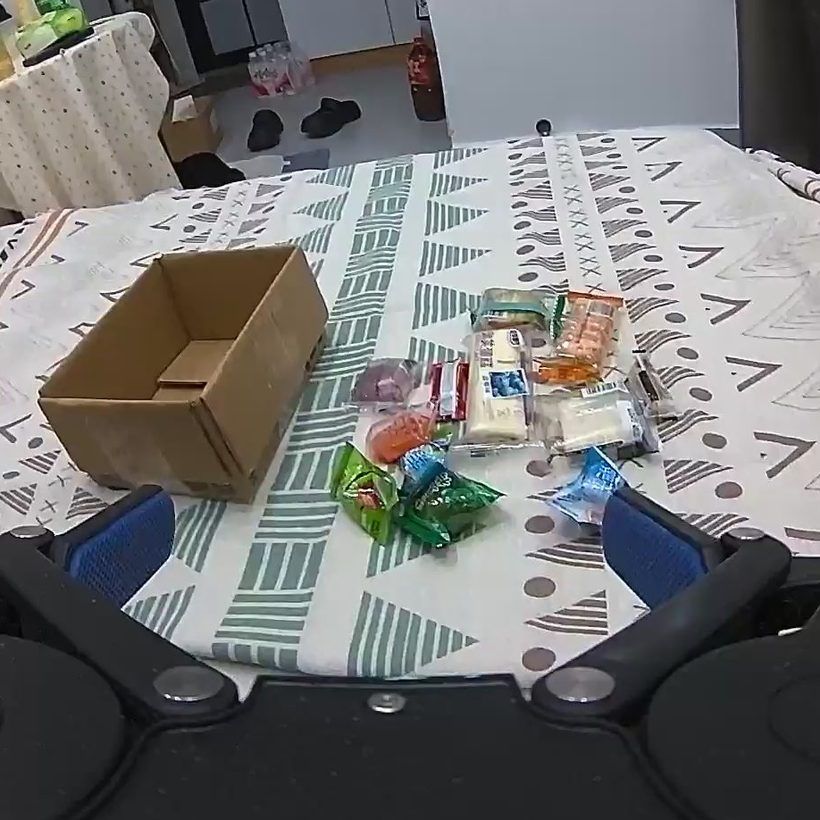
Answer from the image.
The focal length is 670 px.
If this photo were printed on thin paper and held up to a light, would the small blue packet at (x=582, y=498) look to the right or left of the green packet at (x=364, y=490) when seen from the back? Left
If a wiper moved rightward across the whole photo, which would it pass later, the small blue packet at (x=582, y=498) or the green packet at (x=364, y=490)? The small blue packet
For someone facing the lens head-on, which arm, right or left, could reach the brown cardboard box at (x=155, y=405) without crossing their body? Right
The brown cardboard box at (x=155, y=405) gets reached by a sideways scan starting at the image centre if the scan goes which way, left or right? Left
